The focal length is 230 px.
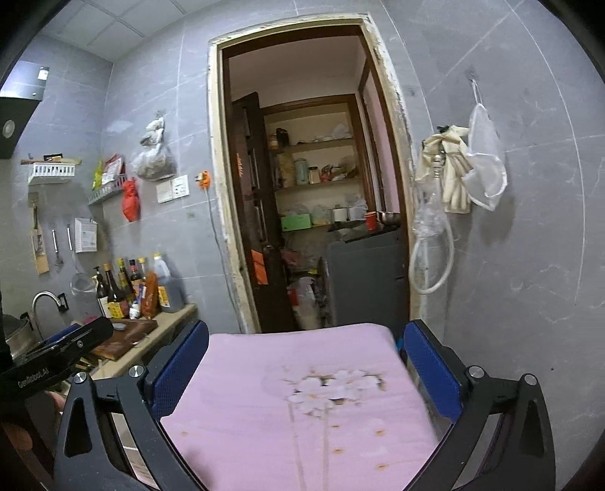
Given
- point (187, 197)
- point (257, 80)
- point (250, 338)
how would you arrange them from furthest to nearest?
point (257, 80) > point (187, 197) > point (250, 338)

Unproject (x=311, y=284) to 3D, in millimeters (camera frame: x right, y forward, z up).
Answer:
(59, 1863, -235)

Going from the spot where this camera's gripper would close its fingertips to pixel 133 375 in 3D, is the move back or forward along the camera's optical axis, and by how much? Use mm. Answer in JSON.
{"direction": "back", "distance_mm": 69}

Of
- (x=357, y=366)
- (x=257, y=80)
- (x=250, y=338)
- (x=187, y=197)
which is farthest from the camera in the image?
(x=257, y=80)

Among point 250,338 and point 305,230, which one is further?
point 305,230

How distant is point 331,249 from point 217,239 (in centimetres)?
58.4

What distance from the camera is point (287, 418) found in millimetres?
329

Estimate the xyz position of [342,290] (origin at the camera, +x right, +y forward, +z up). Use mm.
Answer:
(208, 1240, -191)

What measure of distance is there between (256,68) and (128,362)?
2.189 metres

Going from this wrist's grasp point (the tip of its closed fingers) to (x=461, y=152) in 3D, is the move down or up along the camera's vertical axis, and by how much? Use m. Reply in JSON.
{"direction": "up", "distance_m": 0.302}

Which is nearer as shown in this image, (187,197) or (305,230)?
(187,197)

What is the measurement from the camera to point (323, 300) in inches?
73.62

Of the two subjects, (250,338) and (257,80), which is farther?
(257,80)

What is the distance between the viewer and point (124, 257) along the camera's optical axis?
92.5cm

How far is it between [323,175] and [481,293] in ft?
5.713

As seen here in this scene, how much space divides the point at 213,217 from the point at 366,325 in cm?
67.4

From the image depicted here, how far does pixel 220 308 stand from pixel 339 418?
29.26 inches

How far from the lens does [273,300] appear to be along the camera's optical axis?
168.8 cm

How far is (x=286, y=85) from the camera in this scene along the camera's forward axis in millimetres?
1770

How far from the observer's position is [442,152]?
565 mm

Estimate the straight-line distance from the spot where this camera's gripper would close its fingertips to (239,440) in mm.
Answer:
325

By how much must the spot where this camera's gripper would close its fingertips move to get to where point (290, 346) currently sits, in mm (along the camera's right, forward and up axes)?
(-34, 426, -194)

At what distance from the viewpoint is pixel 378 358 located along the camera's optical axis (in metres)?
0.449

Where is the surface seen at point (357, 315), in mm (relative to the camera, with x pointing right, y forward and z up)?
(303, 1265, -341)

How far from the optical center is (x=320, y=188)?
210.5 cm

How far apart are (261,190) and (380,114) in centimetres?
102.4

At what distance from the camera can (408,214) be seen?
814 mm
